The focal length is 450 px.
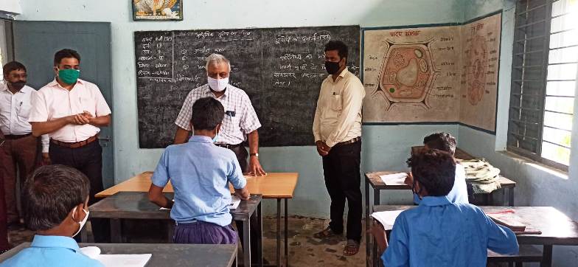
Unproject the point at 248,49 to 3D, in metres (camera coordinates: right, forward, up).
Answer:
(-0.41, 4.46, 0.85)

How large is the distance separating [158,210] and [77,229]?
1016mm

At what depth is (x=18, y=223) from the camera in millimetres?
4414

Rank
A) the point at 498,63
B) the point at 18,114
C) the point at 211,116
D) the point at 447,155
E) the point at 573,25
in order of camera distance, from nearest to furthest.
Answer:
the point at 447,155 → the point at 211,116 → the point at 573,25 → the point at 498,63 → the point at 18,114

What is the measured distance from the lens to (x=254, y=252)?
3109mm

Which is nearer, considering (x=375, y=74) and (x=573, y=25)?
(x=573, y=25)

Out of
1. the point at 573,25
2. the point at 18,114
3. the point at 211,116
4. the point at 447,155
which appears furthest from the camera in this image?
the point at 18,114

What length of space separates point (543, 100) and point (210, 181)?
2233 millimetres

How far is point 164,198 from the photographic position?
2.32m

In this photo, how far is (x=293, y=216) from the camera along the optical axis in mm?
4684

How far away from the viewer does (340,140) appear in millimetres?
3594

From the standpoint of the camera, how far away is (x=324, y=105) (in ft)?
12.5

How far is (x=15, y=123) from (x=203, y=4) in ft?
7.01

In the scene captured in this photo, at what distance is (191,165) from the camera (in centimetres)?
212

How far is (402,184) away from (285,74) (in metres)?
1.94

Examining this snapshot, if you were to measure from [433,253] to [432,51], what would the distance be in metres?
3.03

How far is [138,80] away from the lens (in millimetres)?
4570

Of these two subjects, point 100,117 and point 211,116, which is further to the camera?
point 100,117

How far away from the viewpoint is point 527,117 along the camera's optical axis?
3.17 meters

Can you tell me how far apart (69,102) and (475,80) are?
336cm

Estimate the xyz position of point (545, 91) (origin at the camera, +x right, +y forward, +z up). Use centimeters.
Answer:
(168, 291, 27)

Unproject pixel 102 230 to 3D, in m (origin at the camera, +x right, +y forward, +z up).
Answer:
(-1.37, 3.29, -0.72)

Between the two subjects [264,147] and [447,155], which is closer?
[447,155]
